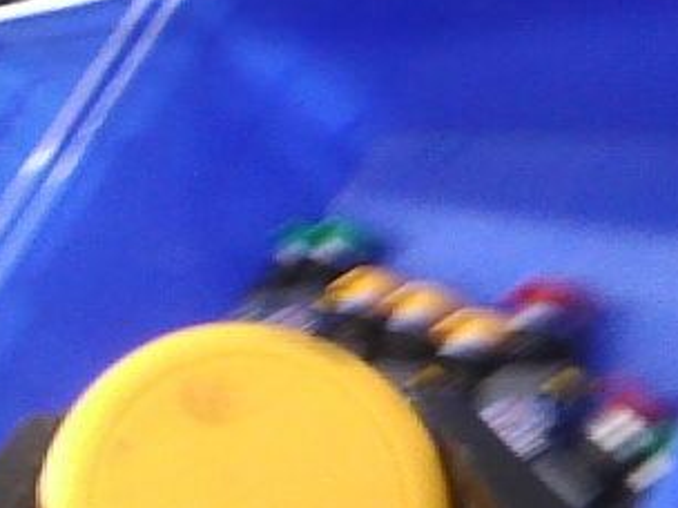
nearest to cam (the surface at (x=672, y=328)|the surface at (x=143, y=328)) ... surface at (x=672, y=328)
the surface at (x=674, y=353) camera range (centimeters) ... 46
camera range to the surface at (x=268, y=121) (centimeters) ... 64
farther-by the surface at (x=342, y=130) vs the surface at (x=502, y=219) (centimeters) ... 10
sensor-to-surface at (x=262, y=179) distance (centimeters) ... 64
